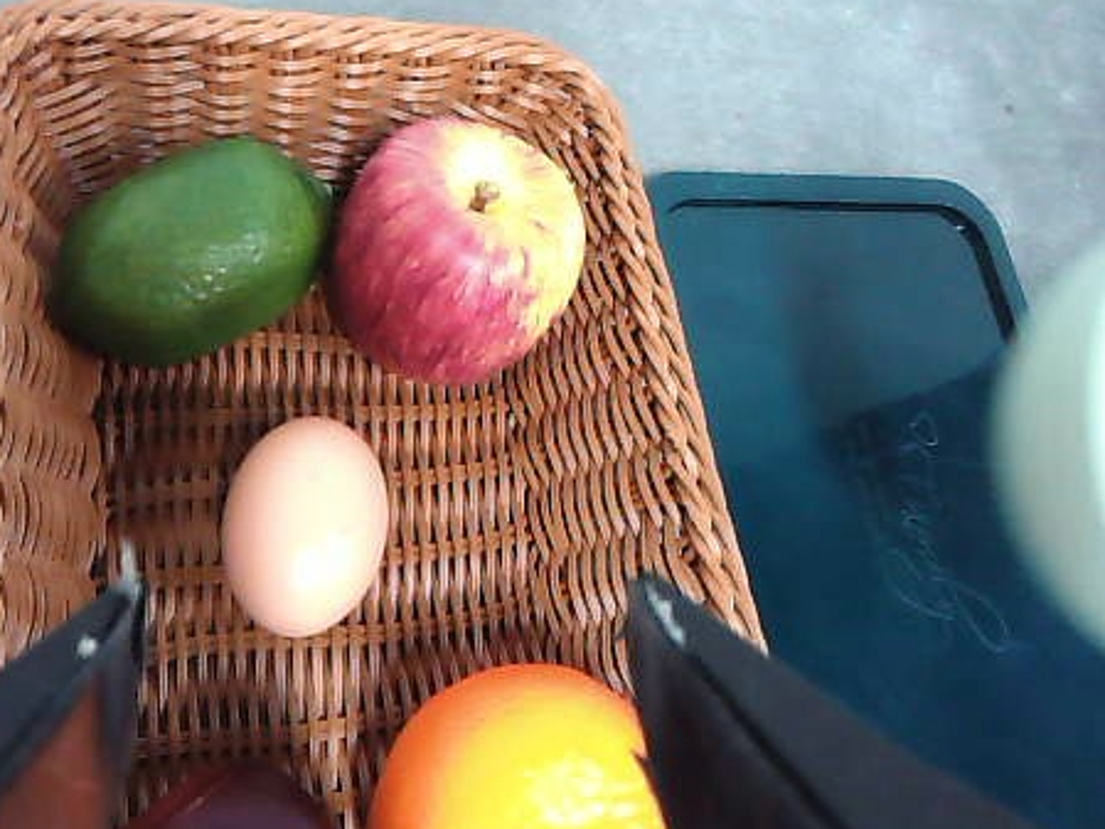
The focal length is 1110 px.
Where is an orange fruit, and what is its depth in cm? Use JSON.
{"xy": [518, 817], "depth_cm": 24.9}
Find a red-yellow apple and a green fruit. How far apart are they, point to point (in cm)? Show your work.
Red-yellow apple: pixel (461, 227), depth ≈ 29.4 cm
Green fruit: pixel (200, 247), depth ≈ 29.0 cm
Offset across the image ≈ 6.8 cm
Depth offset = 29.4 − 29.0 = 0.4 cm
Distance = √(offset across the image² + depth offset²) = √(6.8² + 0.4²) = 6.8 cm
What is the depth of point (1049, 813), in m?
0.359
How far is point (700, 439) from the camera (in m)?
0.311
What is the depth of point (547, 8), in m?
0.449
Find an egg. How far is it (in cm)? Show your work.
Location: (303, 530)
Edges: (305, 419), (305, 635)
Apparent size = 635 − 419 = 216 px
Physical size ≈ 5.7 cm
Depth = focal length × physical size / apparent size = 1110 × 5.7 / 216 = 29.3 cm
